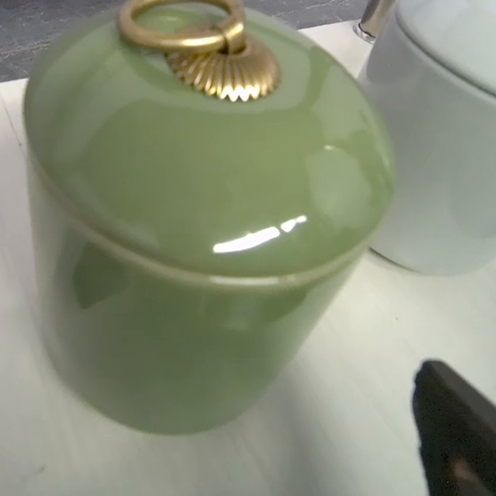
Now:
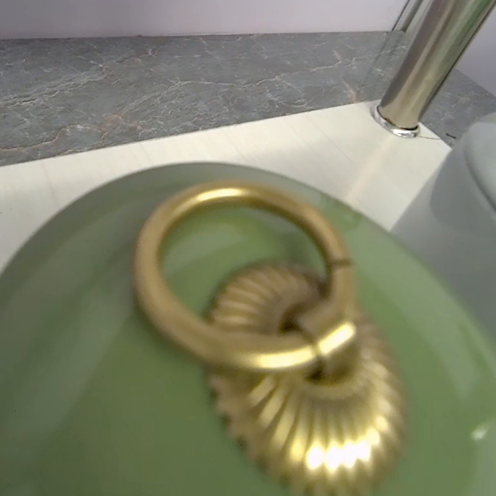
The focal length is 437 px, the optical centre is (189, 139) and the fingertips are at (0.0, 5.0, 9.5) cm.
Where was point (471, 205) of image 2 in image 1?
[400, 51]
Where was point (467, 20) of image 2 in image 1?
out of view
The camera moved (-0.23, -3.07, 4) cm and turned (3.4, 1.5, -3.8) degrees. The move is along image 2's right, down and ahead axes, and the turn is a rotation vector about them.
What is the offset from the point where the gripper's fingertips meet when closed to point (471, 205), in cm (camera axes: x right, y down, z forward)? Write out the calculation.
Match in image 1: (400, 51)
Lens distortion: small, but non-square pixels can throw off triangulation
Depth by eye ≈ 10.0 cm
Right of the camera = (x - centre x) × depth / focal length = (471 - 189) × 10.0 / 437 = 6.5 cm
Down from the camera = (y - centre y) × depth / focal length = (205 - 139) × 10.0 / 437 = 1.5 cm
Offset = (right, down, depth) - fingertips = (6.5, 1.5, 10.0) - (0.0, 5.0, 9.5) = (6.5, -3.5, 0.5) cm
Is that point where the fingertips would close? no
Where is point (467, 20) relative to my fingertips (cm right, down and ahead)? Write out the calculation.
Match in image 1: out of view, so can't triangulate
Depth by eye ≈ 19.6 cm
Right of the camera ≈ 12.4 cm
Down from the camera ≈ -5.0 cm
Offset = (right, down, depth) - fingertips = (12.4, -5.0, 19.6) - (0.0, 5.0, 9.5) = (12.4, -10.0, 10.1) cm
Is that point where the fingertips would close? no
